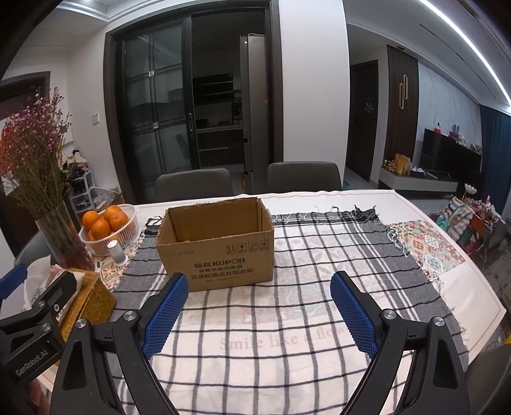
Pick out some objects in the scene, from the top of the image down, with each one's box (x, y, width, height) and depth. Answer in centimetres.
- gray refrigerator: [240, 34, 30, 160], 148.3 cm
- black chair: [267, 162, 75, 31], 89.2 cm
- black chair: [156, 168, 78, 34], 84.0 cm
- brown cardboard box: [156, 198, 118, 93], 36.1 cm
- white plastic basket: [79, 204, 59, 53], 55.3 cm
- orange fruit: [103, 205, 19, 18], 52.8 cm
- orange fruit: [82, 210, 18, 20], 53.1 cm
- orange fruit: [110, 210, 19, 21], 51.8 cm
- orange fruit: [91, 218, 20, 22], 46.8 cm
- white cylindrical container: [107, 240, 21, 26], 46.7 cm

